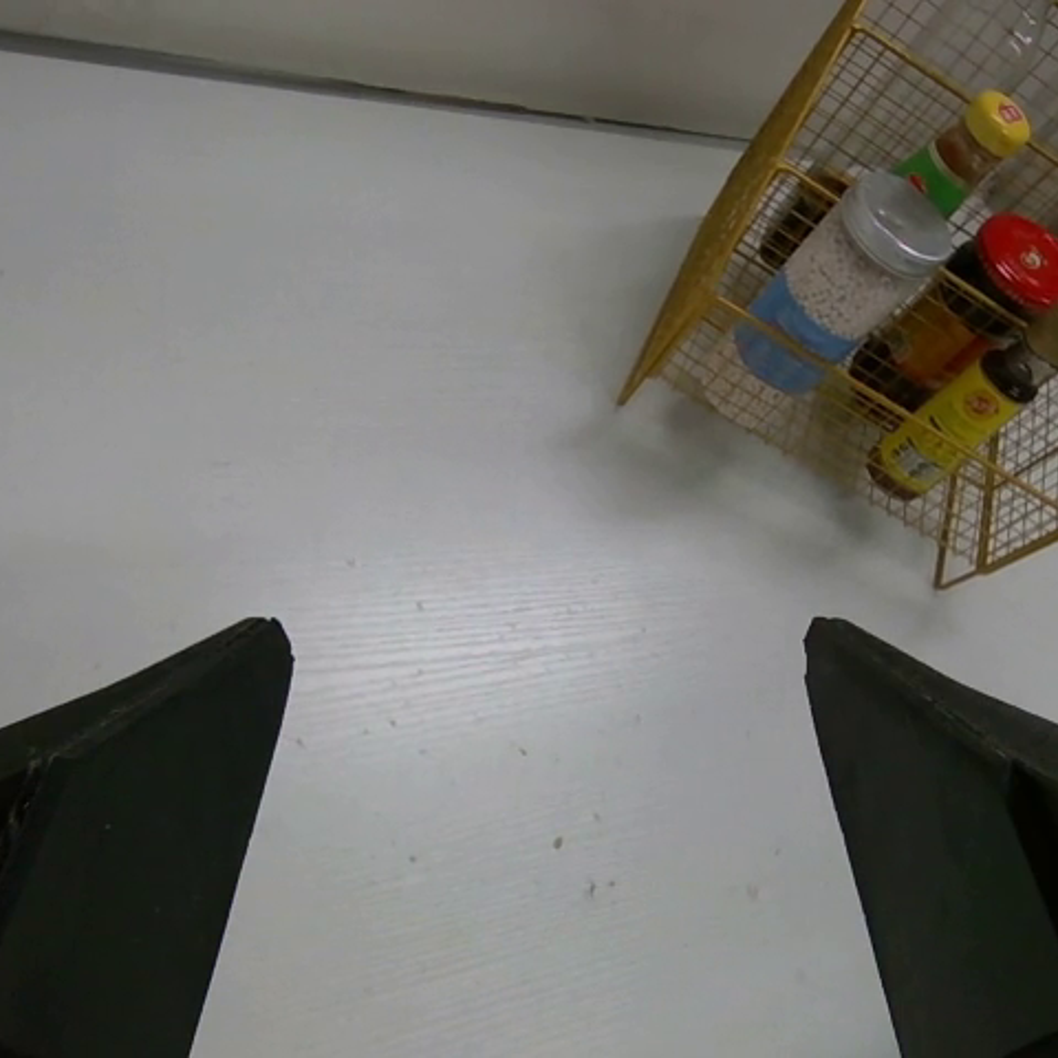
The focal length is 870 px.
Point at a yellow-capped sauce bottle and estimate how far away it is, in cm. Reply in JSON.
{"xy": [997, 386], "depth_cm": 45.8}
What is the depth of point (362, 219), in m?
0.530
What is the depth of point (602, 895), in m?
0.414
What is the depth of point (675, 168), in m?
0.666
